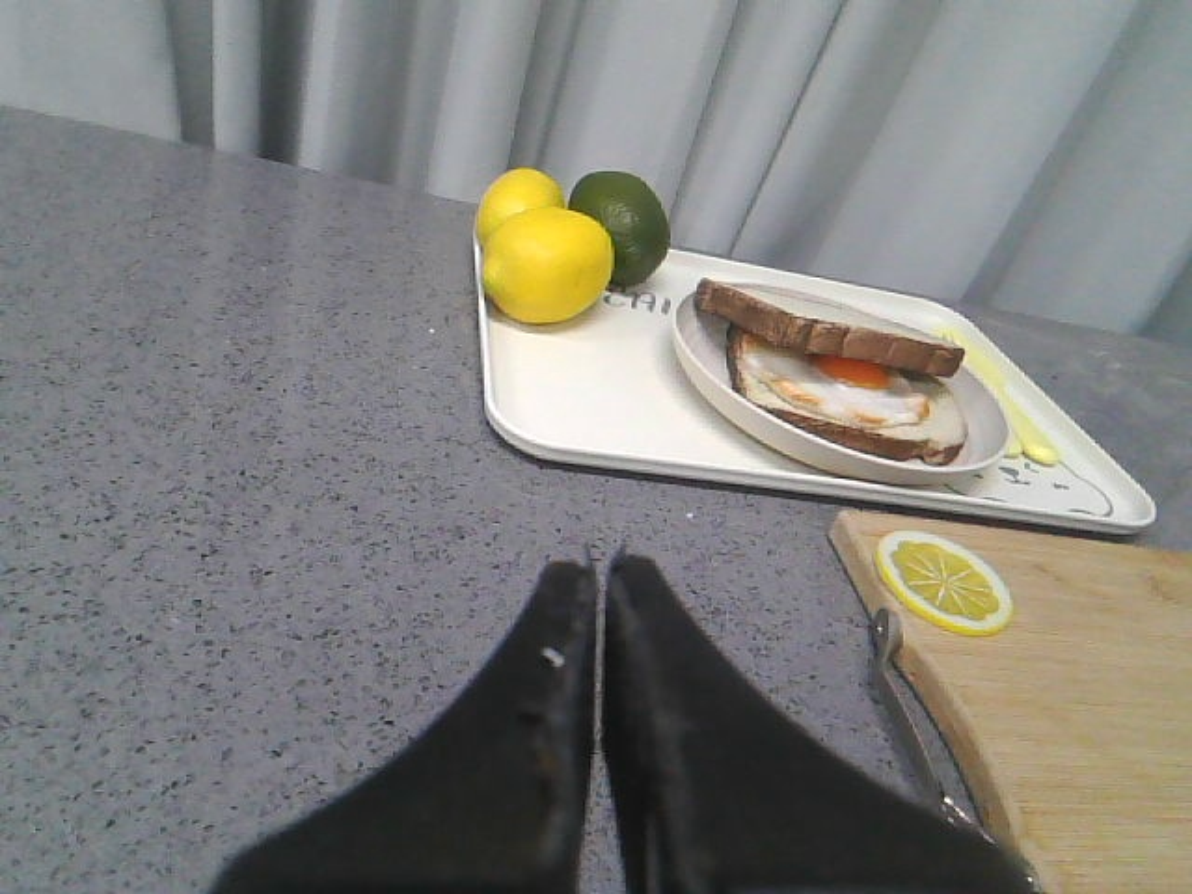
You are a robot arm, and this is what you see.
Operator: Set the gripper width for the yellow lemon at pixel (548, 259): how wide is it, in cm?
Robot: about 7.4 centimetres
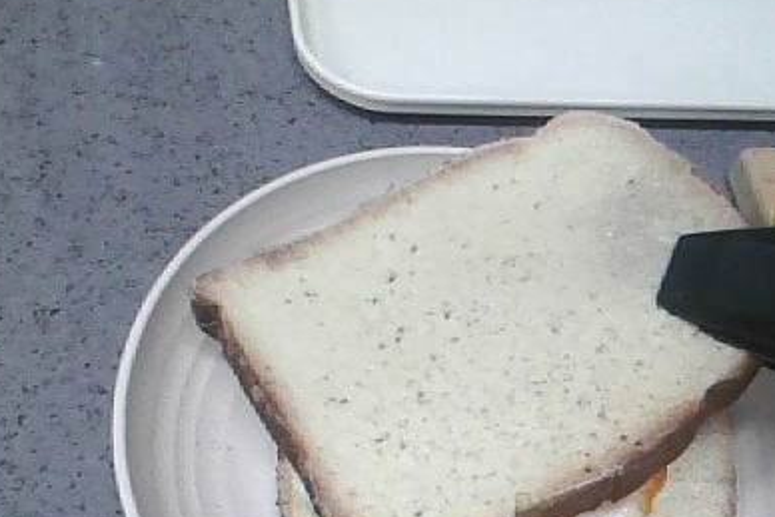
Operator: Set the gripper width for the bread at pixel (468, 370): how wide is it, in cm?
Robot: about 14.3 centimetres
